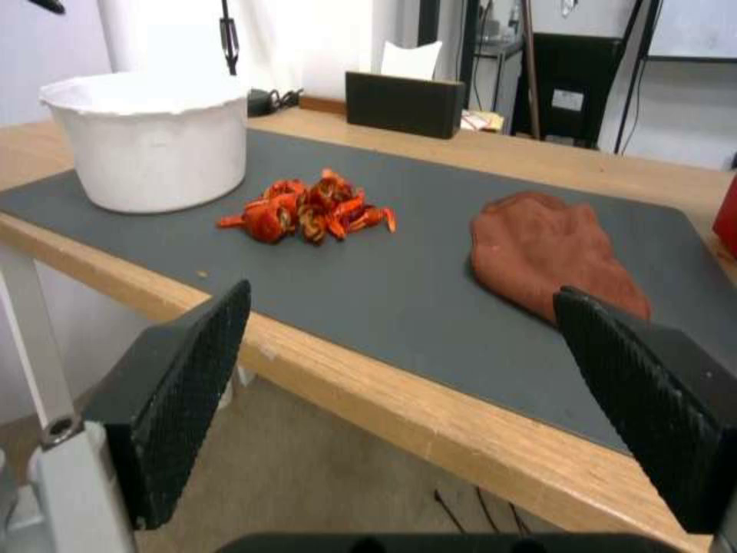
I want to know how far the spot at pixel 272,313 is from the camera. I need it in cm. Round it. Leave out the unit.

30

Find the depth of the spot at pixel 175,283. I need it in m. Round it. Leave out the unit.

0.33

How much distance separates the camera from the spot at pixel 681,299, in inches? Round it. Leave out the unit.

13

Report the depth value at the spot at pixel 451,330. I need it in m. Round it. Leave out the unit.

0.29

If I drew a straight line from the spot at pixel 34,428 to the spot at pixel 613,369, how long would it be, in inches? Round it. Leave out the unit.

62

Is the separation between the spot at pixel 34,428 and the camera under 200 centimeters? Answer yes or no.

yes

